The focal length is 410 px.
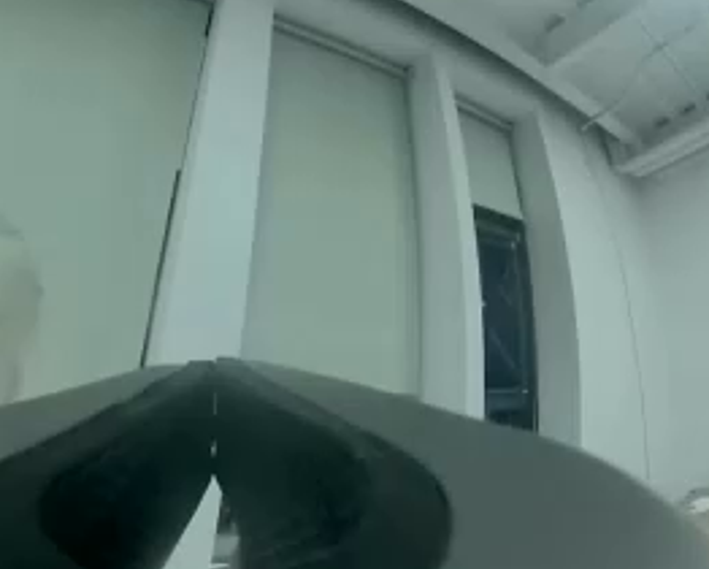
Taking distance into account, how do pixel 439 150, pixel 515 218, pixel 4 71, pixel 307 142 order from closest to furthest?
pixel 4 71 → pixel 307 142 → pixel 439 150 → pixel 515 218

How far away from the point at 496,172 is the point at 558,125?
2.228 ft

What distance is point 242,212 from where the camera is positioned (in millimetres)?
1114

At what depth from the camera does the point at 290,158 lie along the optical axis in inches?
56.56

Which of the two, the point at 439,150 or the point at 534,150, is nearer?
the point at 439,150

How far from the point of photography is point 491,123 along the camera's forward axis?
7.904 ft

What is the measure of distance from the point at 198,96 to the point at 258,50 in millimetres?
281

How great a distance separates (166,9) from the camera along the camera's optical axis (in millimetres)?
1198

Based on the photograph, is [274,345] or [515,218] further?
[515,218]

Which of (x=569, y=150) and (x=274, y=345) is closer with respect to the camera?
(x=274, y=345)

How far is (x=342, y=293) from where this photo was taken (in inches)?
57.84

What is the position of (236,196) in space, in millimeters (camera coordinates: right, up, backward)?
(-324, 239, -1110)

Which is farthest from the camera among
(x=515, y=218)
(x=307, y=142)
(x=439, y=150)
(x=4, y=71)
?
(x=515, y=218)

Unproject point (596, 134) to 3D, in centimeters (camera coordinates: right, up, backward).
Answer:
(188.8, 99.5, -296.9)

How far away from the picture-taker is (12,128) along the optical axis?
0.839m

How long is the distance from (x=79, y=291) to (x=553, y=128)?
2671 millimetres

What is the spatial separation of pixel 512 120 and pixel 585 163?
60.8 cm

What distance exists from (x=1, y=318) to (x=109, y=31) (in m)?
1.454

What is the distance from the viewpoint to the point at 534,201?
233.1 cm

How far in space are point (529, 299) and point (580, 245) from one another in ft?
1.308

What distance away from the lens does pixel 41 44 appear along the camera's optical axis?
2.933 ft

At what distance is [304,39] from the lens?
160.3 cm

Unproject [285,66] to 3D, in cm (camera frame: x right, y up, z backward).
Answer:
(-24.8, 87.9, -151.1)
